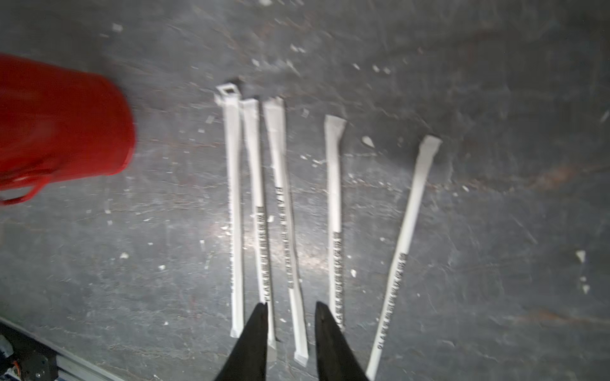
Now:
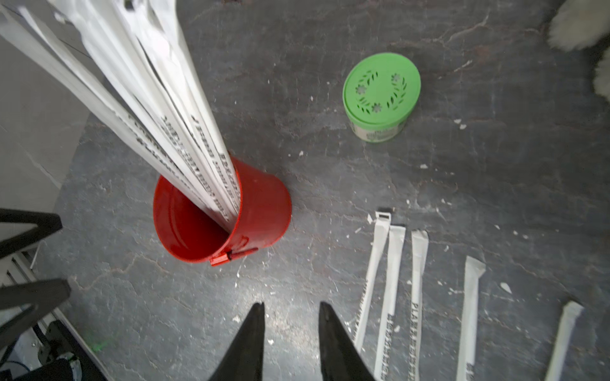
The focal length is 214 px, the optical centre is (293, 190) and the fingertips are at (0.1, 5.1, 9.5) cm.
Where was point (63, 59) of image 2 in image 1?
out of view
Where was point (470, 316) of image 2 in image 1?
[332, 184]
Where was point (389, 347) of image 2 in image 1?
[264, 239]
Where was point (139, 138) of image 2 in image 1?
out of view
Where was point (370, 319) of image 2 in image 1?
[244, 217]
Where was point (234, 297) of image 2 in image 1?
[113, 235]
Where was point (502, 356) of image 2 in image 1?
[367, 215]
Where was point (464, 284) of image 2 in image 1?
[326, 151]
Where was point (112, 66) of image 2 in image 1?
out of view
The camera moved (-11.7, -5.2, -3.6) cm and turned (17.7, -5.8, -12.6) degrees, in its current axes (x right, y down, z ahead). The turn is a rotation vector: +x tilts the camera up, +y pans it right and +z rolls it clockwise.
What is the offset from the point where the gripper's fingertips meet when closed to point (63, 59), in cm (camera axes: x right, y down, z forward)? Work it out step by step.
Match in image 1: out of view, so can't triangulate
Depth ≈ 11.7 cm
Right of the camera ≈ -12.6 cm
Down from the camera ≈ -6.8 cm
From the fingertips = (right, down, depth) − fingertips = (-12.6, -6.8, 11.7) − (0.1, 5.1, 9.5) = (-12.7, -11.9, 2.2) cm
Between the fingers? no
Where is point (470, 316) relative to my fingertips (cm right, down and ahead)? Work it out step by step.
Match in image 1: (332, 184)
Lens distortion: small
With the camera's turn undone = (332, 184) rotated by (-17.7, 5.8, 12.6) degrees = (350, 264)
Shift in x = 350 − 470 = -120 px
Pixels from centre = 350 − 293 = 57 px
Depth = (focal length × move right − pixels from centre × move ahead) / shift = (214 × (-11.7) − 57 × (-3.6)) / (-120) = (-2503.8 − (-205.2)) / (-120) = -2298.6 / (-120) = 19.2 cm
Right of the camera ≈ 15.9 cm
Down from the camera ≈ 10.5 cm
From the fingertips = (right, down, depth) − fingertips = (15.9, 10.5, 19.2) − (0.1, 5.1, 9.5) = (15.8, 5.4, 9.7) cm
Between the fingers? no
